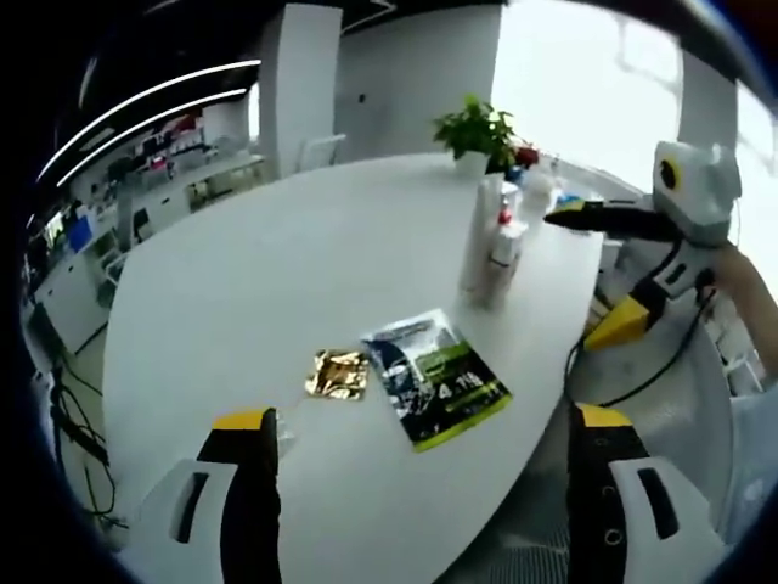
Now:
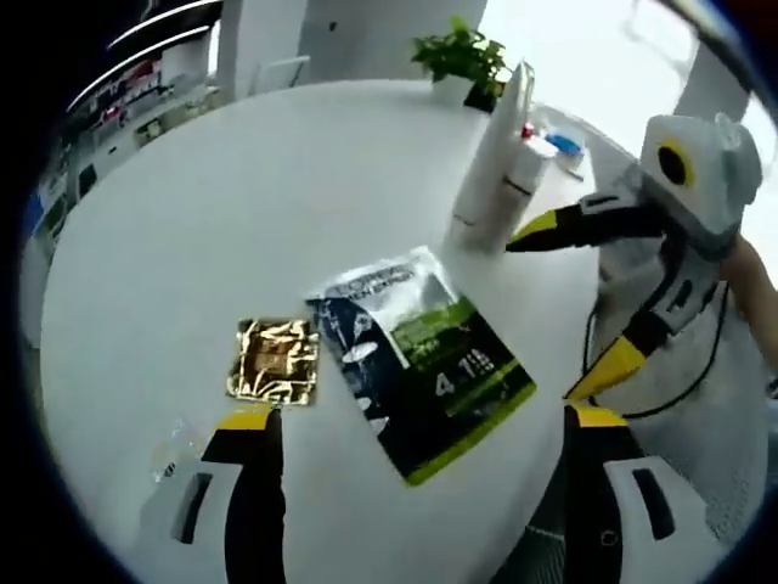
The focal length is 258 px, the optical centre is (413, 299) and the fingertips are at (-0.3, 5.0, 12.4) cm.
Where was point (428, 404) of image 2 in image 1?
[434, 402]
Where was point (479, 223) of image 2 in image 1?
[477, 289]
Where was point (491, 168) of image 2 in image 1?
[478, 250]
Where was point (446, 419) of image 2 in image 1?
[445, 412]
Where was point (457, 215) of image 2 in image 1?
[461, 284]
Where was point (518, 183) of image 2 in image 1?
[498, 259]
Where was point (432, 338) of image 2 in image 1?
[440, 365]
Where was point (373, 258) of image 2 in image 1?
[404, 316]
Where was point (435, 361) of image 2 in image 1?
[441, 378]
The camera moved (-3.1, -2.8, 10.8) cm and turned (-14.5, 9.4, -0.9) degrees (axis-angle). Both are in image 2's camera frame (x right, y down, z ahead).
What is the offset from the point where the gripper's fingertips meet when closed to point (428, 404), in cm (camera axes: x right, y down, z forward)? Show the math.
In image 1: (434, 402)
Lens distortion: small
With the camera's turn undone = (434, 402) rotated by (14.5, -9.4, 0.9) degrees = (390, 332)
Shift in y = 332 - 404 = -72 px
Pixels from centre = 332 - 299 = 33 px
Depth = (focal length × move down - pixels from centre × move ahead) / shift = (258 × (-2.8) - 33 × 10.8) / (-72) = (-722.4 - 356.4) / (-72) = -1078.8 / (-72) = 15.0 cm
Right of the camera ≈ 0.9 cm
Down from the camera ≈ 6.4 cm
From the fingertips = (right, down, depth) - fingertips = (0.9, 6.4, 15.0) - (-0.3, 5.0, 12.4) = (1.2, 1.4, 2.6) cm
Would closing now pinch that exact spot? no
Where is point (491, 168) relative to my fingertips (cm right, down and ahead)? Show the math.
In image 1: (478, 250)
Lens distortion: too large to triangulate
Depth ≈ 18.0 cm
Right of the camera ≈ 6.2 cm
Down from the camera ≈ -10.5 cm
From the fingertips = (right, down, depth) - fingertips = (6.2, -10.5, 18.0) - (-0.3, 5.0, 12.4) = (6.5, -15.5, 5.6) cm
Would closing now pinch that exact spot? no
